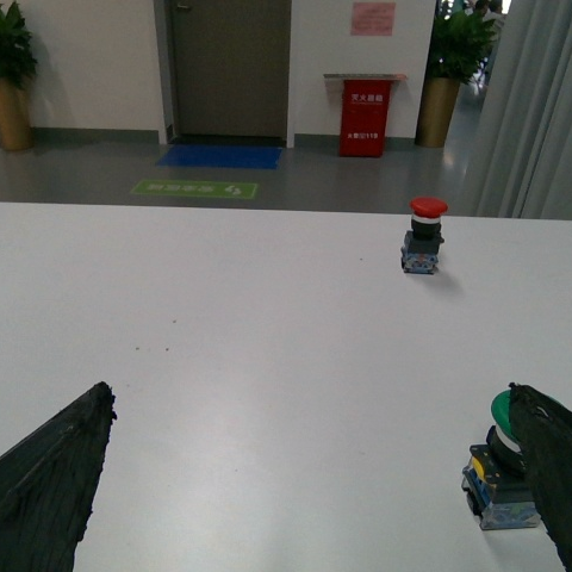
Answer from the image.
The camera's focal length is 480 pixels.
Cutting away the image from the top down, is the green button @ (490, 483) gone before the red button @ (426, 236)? no
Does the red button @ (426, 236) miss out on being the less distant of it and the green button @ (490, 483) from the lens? yes
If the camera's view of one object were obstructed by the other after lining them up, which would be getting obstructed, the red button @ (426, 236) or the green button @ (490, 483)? the red button
